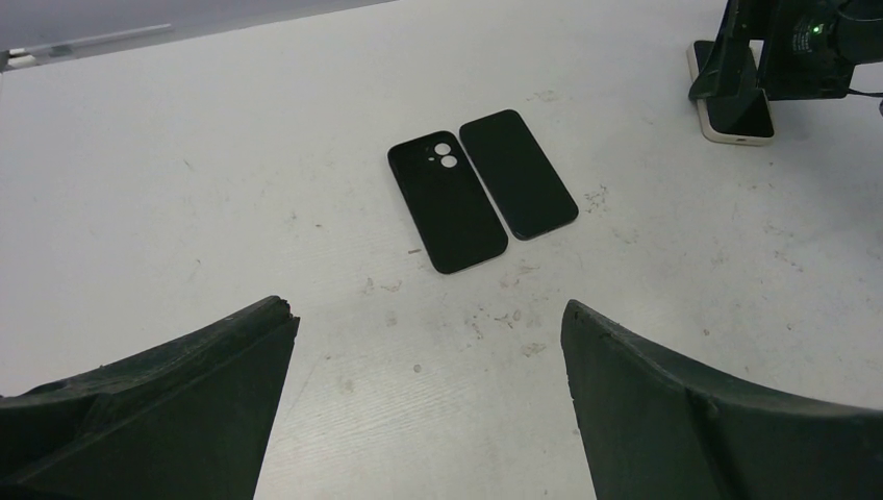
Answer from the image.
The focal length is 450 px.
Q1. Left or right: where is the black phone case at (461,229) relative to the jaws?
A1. right

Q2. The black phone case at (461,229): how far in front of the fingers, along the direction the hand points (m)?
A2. ~0.214 meters

